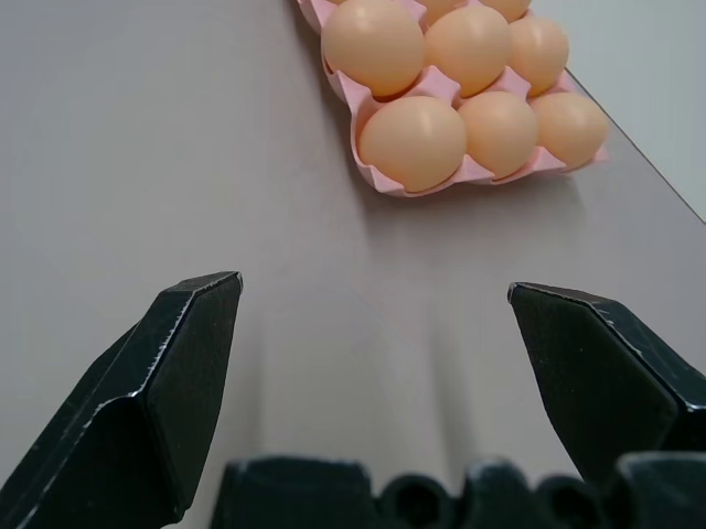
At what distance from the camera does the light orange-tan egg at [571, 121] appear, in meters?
0.20 meters
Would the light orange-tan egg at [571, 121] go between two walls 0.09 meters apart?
yes
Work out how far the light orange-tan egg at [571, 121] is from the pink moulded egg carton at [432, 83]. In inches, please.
3 inches
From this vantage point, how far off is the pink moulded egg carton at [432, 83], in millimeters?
194 millimeters
